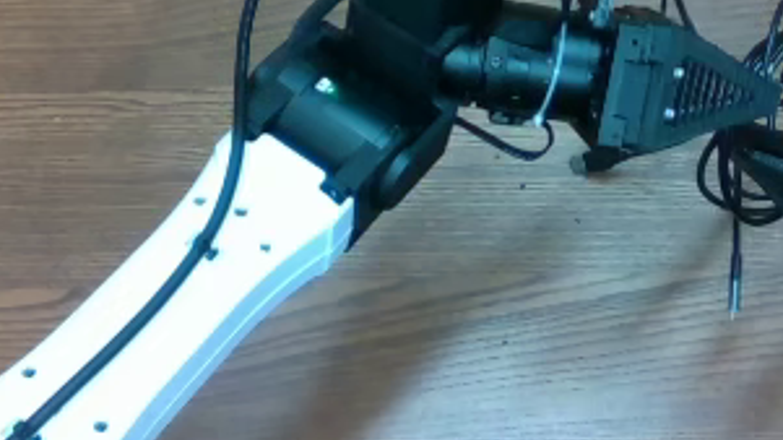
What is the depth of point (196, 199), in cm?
48.3
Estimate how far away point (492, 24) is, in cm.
56.6
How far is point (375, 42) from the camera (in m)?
0.540
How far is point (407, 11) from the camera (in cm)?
51.5
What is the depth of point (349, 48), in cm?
55.3
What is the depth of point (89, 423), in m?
0.425
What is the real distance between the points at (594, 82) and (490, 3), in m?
0.071
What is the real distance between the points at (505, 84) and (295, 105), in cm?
10.9
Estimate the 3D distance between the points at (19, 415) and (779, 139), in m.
0.415
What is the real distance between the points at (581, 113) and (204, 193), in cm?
19.3
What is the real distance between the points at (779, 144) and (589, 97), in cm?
13.9
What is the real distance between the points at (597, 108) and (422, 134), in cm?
8.9
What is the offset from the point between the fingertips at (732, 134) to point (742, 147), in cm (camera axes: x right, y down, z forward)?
0.2, 0.7, -1.7
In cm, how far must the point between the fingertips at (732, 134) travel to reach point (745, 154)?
2.1
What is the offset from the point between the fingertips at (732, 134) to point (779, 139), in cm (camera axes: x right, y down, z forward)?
2.0, 0.2, -2.7
